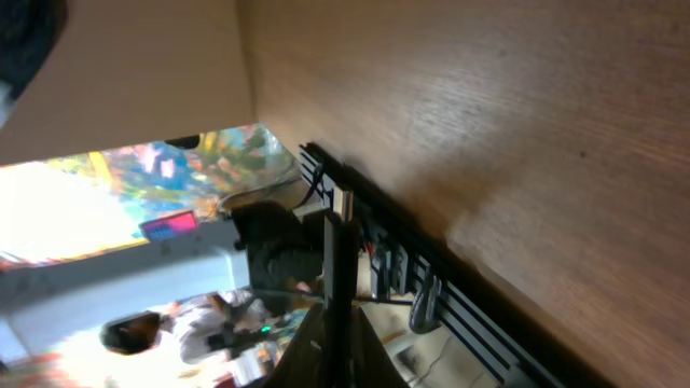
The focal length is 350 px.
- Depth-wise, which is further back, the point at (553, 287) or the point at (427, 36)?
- The point at (427, 36)
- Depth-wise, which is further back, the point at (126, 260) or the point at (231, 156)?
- The point at (231, 156)
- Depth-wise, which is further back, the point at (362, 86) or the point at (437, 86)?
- The point at (362, 86)
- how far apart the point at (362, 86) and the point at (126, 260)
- 287 mm
